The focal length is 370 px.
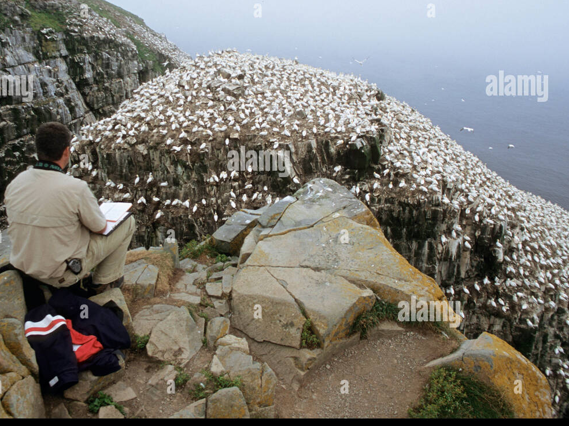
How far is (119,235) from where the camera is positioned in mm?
5980

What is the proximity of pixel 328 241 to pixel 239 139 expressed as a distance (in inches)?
345

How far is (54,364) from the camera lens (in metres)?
4.51

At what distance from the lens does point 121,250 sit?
6263 mm

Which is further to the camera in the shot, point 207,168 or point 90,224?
point 207,168

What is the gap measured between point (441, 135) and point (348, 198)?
60.7ft

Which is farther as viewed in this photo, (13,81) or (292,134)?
(13,81)

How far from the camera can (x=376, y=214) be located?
15955 millimetres

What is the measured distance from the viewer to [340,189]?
35.2 feet

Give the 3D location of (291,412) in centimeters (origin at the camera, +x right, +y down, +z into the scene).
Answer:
(9, 291, 566)

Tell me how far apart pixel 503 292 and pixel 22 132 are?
131 ft

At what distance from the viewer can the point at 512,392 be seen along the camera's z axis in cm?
584

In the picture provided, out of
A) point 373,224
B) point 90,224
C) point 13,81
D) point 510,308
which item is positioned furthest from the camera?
point 13,81

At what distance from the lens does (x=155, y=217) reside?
15.3 m

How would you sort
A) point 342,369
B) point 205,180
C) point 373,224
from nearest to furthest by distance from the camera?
point 342,369, point 373,224, point 205,180

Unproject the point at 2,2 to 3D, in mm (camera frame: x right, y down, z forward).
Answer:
(-32031, -23886, 38124)

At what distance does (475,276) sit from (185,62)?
63.2ft

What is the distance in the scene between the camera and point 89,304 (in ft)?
17.2

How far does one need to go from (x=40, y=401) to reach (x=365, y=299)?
5.24 meters

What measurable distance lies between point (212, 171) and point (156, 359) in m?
10.8

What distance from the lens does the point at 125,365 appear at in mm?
5530

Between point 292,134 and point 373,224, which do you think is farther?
point 292,134

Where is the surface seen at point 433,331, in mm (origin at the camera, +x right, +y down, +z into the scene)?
(2744, 2164, 7217)
